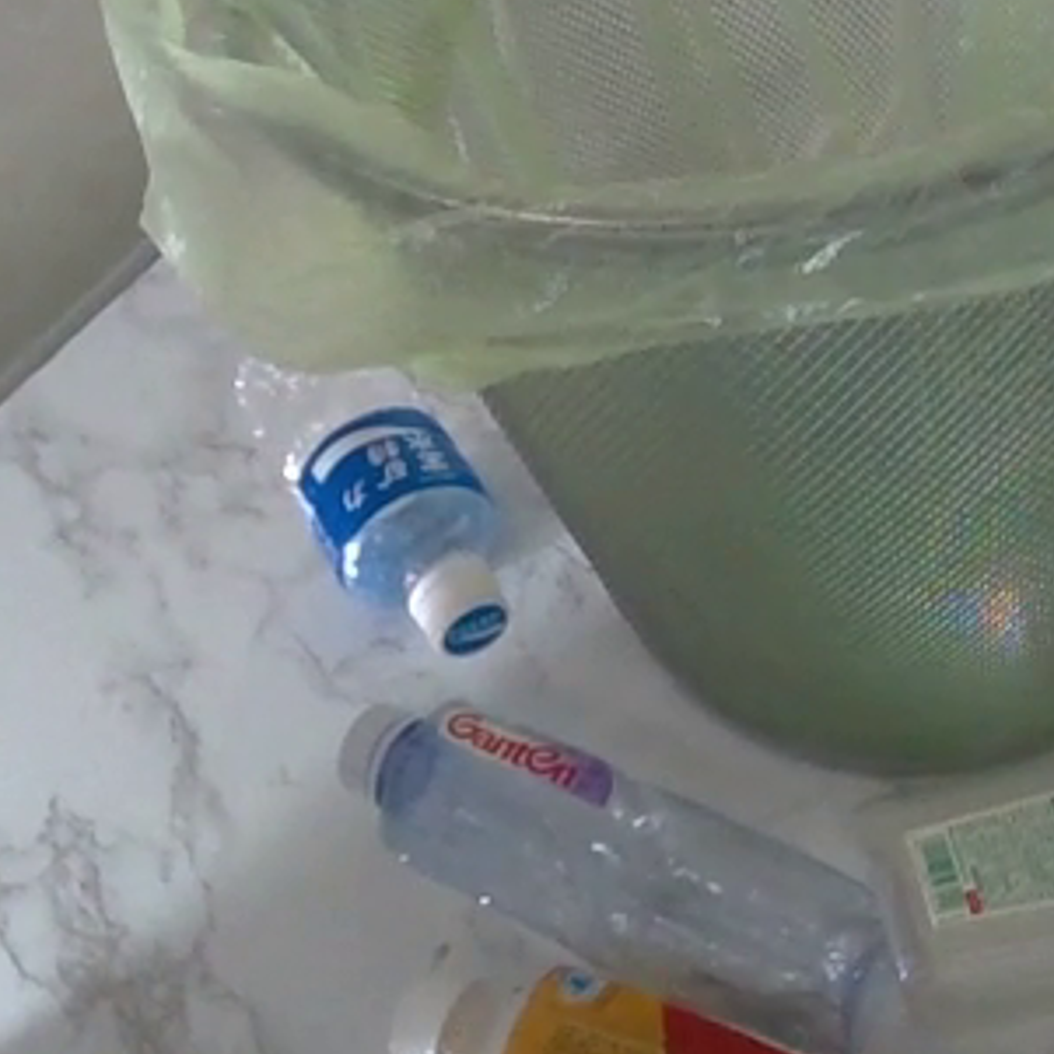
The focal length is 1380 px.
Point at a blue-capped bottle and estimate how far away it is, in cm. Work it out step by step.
Pixel: (393, 495)
Opposite edges: (313, 535), (460, 453)
Size in the image = √((460 - 313)² + (535 - 453)²) = 168 px
Physical size ≈ 6.0 cm
Depth = focal length × physical size / size in the image = 1380 × 6.0 / 168 = 49.3 cm
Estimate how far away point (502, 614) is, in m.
0.482
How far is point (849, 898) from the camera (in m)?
0.380
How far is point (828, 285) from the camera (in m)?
0.215
